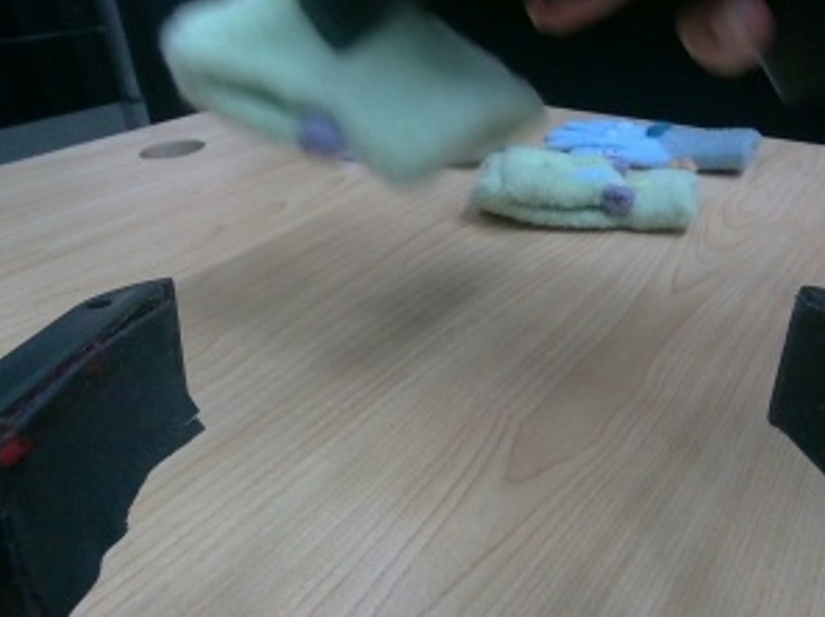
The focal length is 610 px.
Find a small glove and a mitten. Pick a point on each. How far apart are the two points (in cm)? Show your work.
Small glove: pixel (559, 190), depth ≈ 30.3 cm
Mitten: pixel (406, 101), depth ≈ 18.2 cm
Difference across the image ≈ 7.4 cm
Depth difference = 30.3 - 18.2 = 12.1 cm
Straight-line distance = √(difference across the image² + depth difference²) = √(7.4² + 12.1²) = 14.2 cm
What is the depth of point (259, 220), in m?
0.338
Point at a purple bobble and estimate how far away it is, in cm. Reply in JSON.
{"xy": [615, 193], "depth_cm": 30.0}
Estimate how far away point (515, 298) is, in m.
0.255
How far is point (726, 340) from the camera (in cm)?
22.3
